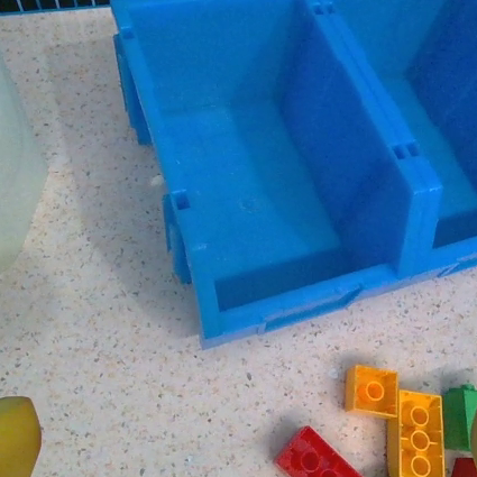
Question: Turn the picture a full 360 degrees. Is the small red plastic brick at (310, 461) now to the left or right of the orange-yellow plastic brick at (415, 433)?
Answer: left

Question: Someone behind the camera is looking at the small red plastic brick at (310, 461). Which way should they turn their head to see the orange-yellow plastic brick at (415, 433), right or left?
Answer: right

